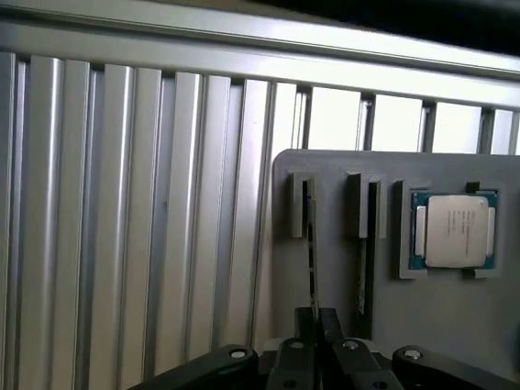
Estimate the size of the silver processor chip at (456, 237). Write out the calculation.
Actual span: about 4.2 cm
Opposite edges: (456, 267), (458, 195)
Span in pixels = sqrt((458 - 456)^2 + (267 - 195)^2) = 72 px
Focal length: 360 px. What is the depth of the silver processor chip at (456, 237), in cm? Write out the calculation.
Depth = focal length * actual span / span in pixels = 360 * 4.2 / 72 = 21.0 cm
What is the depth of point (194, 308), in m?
0.221
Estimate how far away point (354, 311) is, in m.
0.221
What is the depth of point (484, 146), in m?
0.234
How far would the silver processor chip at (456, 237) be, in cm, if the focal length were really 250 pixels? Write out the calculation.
Depth = focal length * actual span / span in pixels = 250 * 4.2 / 72 = 14.6 cm
